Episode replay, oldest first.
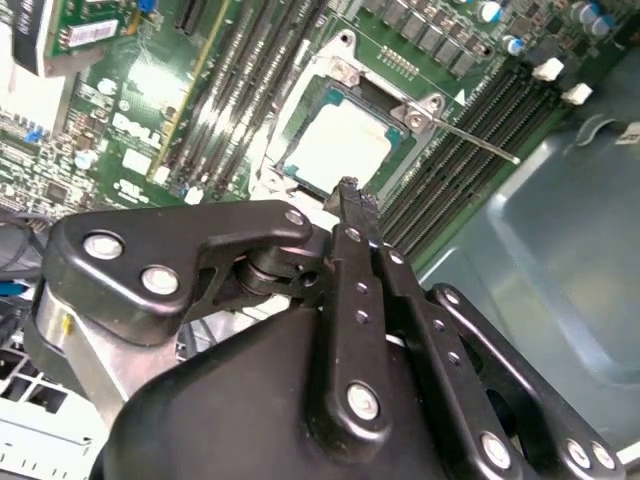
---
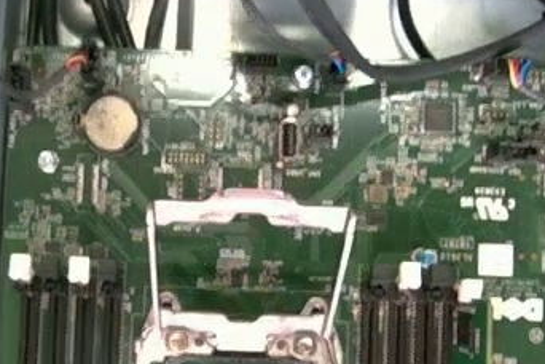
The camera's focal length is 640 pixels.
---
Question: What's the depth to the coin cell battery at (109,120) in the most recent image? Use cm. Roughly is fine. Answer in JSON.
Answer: {"answer_cm": 23}

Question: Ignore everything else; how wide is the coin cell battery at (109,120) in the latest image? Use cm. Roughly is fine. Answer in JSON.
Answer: {"answer_cm": 2}

